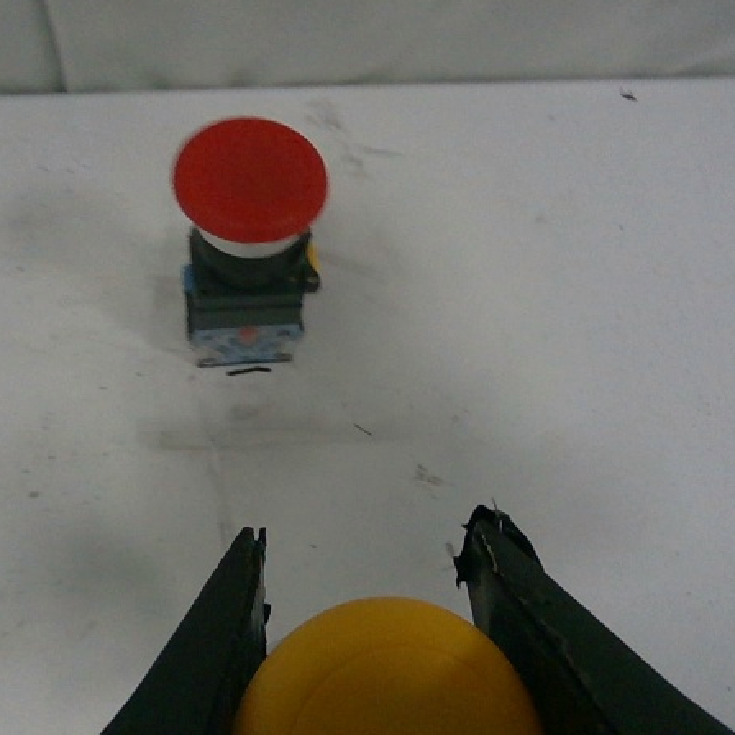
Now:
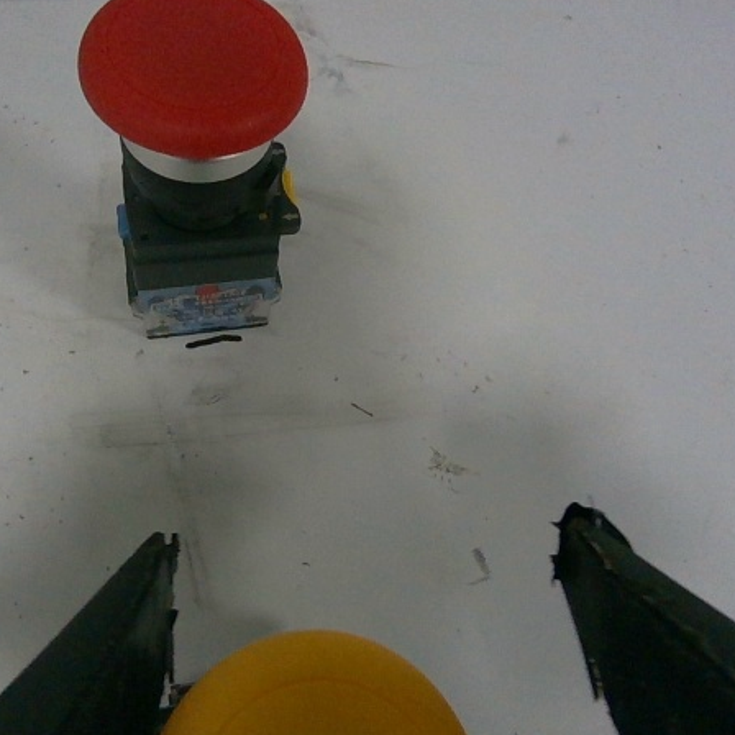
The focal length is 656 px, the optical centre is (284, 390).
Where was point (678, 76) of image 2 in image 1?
[641, 169]
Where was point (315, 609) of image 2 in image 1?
[319, 580]
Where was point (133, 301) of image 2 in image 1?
[191, 337]
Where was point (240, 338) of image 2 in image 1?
[269, 370]
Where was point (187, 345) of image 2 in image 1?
[228, 373]
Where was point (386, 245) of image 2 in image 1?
[389, 301]
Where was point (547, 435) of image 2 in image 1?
[510, 457]
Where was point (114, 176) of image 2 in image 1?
[176, 239]
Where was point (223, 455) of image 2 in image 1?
[253, 459]
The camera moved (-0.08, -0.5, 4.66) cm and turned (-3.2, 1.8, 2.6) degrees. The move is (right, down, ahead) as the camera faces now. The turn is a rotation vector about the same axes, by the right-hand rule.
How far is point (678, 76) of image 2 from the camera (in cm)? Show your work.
Match in image 1: (641, 169)
Lens distortion: small
With the camera's turn undone = (641, 169) rotated by (3.2, -1.8, -2.6) degrees = (611, 116)
Disparity in x = 611 − 678 = -67 px
Pixels from centre = 611 − 284 = 327 px
Depth = (focal length × move right − pixels from centre × move ahead) ÷ disparity = (656 × (-0.08) − 327 × 4.66) ÷ (-67) = (-52.48 − 1523.82) ÷ (-67) = -1576.3 ÷ (-67) = 23.5 cm
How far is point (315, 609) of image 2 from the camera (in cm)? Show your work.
Match in image 1: (319, 580)
Lens distortion: small
With the camera's turn undone = (319, 580) rotated by (3.2, -1.8, -2.6) degrees = (306, 539)
Disparity in y = 539 − 609 = -70 px
Pixels from centre = 539 − 390 = 149 px
Depth = (focal length × move down − pixels from centre × move ahead) ÷ disparity = (656 × (-0.5) − 149 × 4.66) ÷ (-70) = (-328 − 694.34) ÷ (-70) = -1022.34 ÷ (-70) = 14.6 cm
